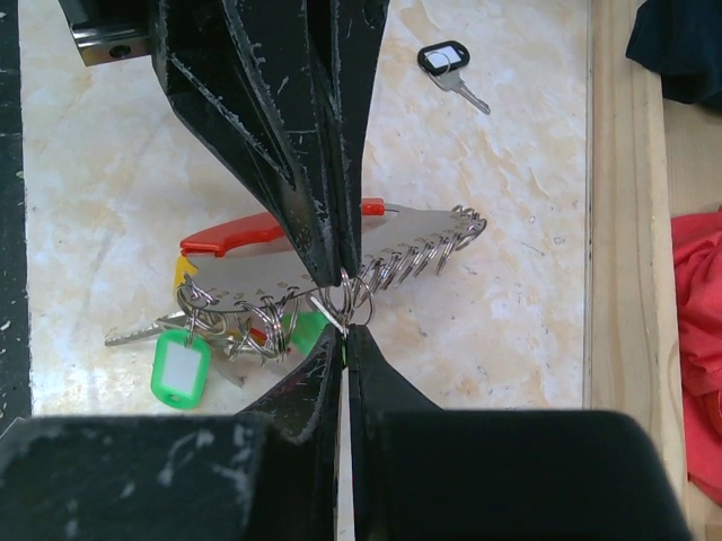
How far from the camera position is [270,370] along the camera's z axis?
0.217 meters

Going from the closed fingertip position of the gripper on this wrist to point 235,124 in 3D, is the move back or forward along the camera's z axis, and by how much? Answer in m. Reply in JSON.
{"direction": "back", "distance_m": 0.025}

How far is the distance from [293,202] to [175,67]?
50mm

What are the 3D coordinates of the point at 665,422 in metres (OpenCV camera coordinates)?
(0.158, 0.077, 0.227)

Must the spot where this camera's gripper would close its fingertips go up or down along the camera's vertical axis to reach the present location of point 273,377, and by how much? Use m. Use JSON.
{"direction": "down", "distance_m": 0.030}

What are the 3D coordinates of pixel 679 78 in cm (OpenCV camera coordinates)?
(23.5, -14.5, 32.3)

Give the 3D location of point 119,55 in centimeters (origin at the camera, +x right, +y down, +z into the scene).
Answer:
(-7.0, -6.3, 12.7)

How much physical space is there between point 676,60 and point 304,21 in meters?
0.324

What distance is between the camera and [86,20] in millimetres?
118

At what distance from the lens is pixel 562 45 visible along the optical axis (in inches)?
14.70

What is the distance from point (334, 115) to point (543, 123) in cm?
28.0

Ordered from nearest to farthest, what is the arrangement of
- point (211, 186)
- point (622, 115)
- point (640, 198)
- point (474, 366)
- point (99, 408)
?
point (99, 408), point (211, 186), point (474, 366), point (640, 198), point (622, 115)

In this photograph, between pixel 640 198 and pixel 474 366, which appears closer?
pixel 474 366

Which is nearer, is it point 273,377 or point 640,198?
point 273,377

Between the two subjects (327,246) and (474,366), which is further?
(474,366)

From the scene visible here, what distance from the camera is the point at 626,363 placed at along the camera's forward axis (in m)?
0.256

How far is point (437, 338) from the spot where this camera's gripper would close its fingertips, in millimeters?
116

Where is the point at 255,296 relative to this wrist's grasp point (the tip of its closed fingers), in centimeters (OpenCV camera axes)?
(-3.4, -1.2, 0.9)

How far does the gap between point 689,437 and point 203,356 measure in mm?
286

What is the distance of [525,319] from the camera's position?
280 millimetres

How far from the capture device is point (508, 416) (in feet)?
0.112

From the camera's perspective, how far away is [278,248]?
195mm

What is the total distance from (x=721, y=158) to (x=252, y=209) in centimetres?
42.6

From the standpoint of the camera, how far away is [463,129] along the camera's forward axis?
0.306 metres

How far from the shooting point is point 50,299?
0.193 meters

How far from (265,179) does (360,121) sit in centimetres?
4.0

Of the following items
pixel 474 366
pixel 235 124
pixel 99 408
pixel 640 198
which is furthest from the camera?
pixel 640 198
